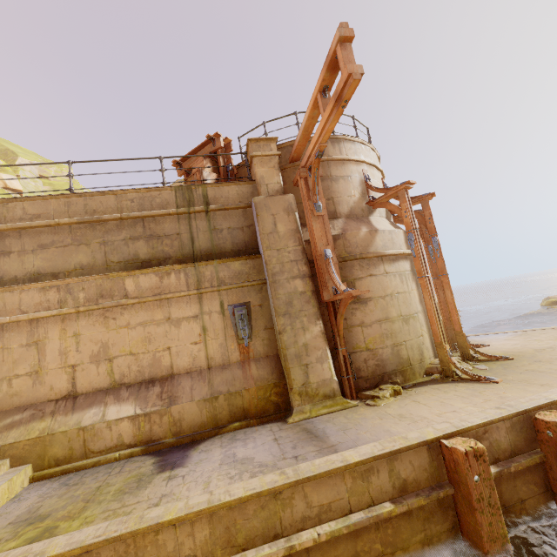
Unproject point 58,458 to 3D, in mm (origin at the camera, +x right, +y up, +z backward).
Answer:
(-4170, -3411, -5285)

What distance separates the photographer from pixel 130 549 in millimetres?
3295

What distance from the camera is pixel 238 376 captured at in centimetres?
630

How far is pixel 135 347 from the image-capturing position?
621cm

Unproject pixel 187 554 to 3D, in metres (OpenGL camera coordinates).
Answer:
(-1.11, -3.36, -3.39)

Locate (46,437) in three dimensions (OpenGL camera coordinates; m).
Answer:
(-4.42, -3.03, -5.30)

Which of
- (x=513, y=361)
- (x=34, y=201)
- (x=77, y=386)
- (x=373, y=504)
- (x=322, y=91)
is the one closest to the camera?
(x=373, y=504)

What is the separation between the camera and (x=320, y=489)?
12.4ft

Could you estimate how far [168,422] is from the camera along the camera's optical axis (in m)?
5.72

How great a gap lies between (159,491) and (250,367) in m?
2.84

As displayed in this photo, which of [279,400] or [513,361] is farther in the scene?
[513,361]

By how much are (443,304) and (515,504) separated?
6195 mm

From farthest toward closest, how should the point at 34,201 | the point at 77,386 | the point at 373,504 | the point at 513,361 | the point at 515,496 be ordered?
the point at 513,361
the point at 34,201
the point at 77,386
the point at 515,496
the point at 373,504

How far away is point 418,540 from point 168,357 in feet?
17.7

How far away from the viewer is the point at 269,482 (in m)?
3.71

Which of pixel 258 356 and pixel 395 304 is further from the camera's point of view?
pixel 395 304

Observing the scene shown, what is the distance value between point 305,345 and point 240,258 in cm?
262

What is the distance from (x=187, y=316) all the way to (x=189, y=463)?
2.95 meters

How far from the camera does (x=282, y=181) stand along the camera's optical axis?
26.3 ft

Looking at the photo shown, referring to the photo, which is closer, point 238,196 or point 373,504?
point 373,504

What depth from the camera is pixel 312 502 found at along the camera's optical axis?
3744 mm

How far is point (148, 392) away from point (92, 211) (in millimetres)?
4464

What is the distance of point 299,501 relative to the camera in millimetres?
3717
